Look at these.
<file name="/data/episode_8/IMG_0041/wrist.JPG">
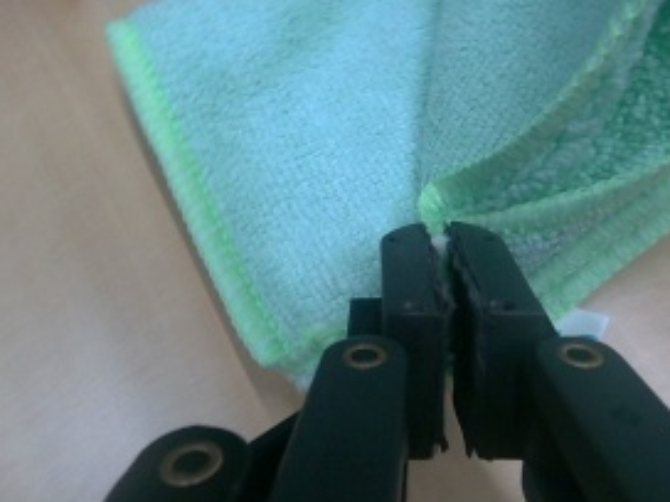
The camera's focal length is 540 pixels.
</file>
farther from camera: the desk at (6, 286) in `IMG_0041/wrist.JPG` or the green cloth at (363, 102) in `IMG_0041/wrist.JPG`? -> The desk.
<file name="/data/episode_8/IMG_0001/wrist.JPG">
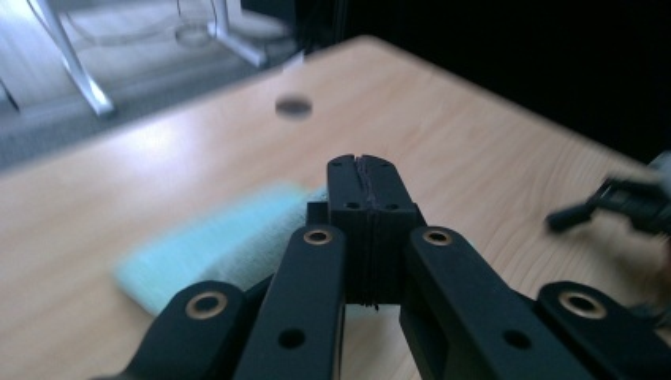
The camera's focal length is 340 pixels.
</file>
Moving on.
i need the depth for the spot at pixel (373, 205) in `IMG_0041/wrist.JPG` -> 100 mm.
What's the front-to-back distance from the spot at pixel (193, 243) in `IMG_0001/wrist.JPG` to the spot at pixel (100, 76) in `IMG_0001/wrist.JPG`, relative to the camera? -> 1340 mm.
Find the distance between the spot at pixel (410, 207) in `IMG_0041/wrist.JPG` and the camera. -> 99 mm.
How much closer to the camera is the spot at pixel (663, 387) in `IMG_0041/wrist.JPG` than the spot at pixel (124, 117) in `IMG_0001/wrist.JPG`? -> 1341 mm.
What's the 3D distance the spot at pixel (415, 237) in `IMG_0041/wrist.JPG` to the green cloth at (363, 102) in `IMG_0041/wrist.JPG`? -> 40 mm.
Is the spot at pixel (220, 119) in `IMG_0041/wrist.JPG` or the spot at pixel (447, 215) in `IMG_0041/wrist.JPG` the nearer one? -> The spot at pixel (447, 215) in `IMG_0041/wrist.JPG`.
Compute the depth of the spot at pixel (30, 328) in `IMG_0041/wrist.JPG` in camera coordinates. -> 134 mm.
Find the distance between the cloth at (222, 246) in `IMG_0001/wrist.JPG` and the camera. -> 295 mm.
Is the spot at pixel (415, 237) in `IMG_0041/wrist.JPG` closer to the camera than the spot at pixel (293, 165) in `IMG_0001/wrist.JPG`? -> Yep.
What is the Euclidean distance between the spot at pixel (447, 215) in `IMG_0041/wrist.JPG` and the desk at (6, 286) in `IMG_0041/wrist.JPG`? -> 110 mm.
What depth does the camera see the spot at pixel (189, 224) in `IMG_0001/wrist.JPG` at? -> 309 mm.
